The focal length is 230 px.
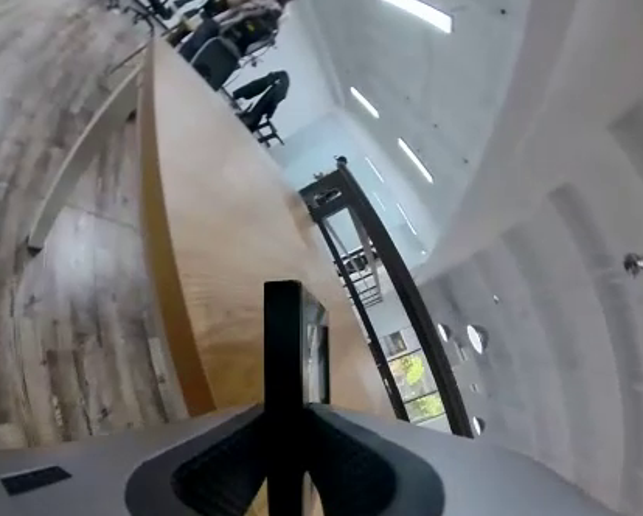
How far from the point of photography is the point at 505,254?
4042 millimetres

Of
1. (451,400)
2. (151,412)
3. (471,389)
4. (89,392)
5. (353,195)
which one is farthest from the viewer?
(471,389)

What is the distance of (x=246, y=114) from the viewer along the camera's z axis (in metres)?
2.31

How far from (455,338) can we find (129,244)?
287.30 inches

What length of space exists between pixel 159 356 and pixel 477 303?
674.9 cm

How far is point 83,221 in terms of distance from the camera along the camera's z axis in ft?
2.17

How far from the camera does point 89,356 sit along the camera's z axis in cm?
47.7

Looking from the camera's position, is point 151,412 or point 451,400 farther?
point 451,400

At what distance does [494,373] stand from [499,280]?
9.013 feet

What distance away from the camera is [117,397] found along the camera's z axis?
1.636 feet

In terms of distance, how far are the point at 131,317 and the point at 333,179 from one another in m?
1.12

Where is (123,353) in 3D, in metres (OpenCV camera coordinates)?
(-0.683, 0.320, 0.601)

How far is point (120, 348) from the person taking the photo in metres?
0.60

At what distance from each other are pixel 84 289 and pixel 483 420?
25.547 feet

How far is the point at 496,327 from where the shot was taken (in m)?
4.96

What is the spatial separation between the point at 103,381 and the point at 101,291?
1.085 ft

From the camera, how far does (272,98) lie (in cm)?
224.9

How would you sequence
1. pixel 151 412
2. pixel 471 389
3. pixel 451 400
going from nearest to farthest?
pixel 151 412
pixel 451 400
pixel 471 389

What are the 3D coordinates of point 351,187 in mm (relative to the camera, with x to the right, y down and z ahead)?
(151, -346, 1151)

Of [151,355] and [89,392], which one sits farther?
[151,355]

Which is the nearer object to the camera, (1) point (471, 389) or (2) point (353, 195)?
(2) point (353, 195)

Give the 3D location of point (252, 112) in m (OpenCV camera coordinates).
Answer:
(-0.701, -1.597, 2.314)

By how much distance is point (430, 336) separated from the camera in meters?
0.89
